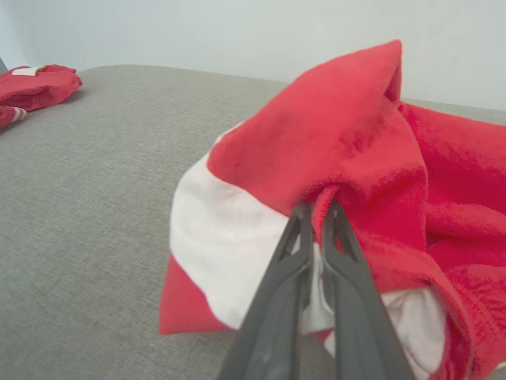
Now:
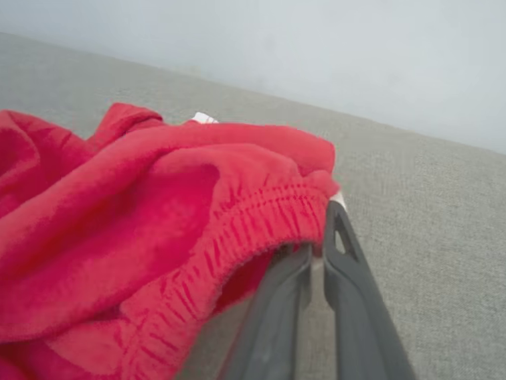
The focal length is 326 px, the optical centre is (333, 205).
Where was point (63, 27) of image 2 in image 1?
[265, 60]
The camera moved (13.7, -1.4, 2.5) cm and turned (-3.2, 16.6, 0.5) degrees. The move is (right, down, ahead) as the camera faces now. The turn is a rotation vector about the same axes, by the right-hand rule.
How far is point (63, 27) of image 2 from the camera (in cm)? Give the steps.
Match in image 1: (265, 60)
Lens distortion: too large to triangulate
Depth by eye ~ 49.0 cm
